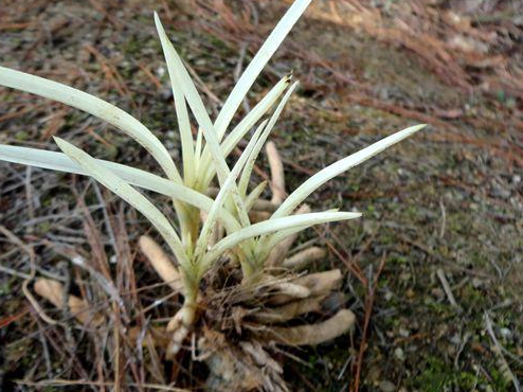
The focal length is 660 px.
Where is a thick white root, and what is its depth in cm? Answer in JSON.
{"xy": [312, 331], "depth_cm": 30.1}
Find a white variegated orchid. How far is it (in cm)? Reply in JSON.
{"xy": [200, 150], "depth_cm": 27.4}
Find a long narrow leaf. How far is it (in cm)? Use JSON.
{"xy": [17, 83], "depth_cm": 21.7}
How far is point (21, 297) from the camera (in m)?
0.326
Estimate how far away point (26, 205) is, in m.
0.362
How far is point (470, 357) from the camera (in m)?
0.320
